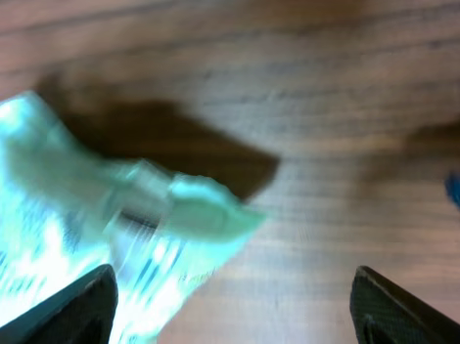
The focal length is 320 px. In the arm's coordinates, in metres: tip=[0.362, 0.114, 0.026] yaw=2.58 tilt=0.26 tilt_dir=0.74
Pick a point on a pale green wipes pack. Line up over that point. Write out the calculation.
Pale green wipes pack: at (92, 211)
Going straight down, the gripper lands at: (235, 234)
Offset right in the picture ≈ -0.044 m
Offset up in the picture ≈ 0.014 m
Picture right, in the arm's axes = (cos(yaw), sin(yaw)) = (cos(2.58), sin(2.58)) = (-0.846, 0.533)
Picture up, in the arm's axes = (-sin(yaw), cos(yaw)) = (-0.533, -0.846)
Move = offset right · picture right + offset up · picture up = -0.044 · (-0.846, 0.533) + 0.014 · (-0.533, -0.846) = (0.030, -0.035) m
Goal = tip + move = (0.362, 0.114) + (0.030, -0.035) = (0.392, 0.079) m
Distance to move = √(0.030² + (-0.035)²) = 0.046 m
Lined up to begin with (within 0.02 m)? 0.046 ≥ 0.02, so no
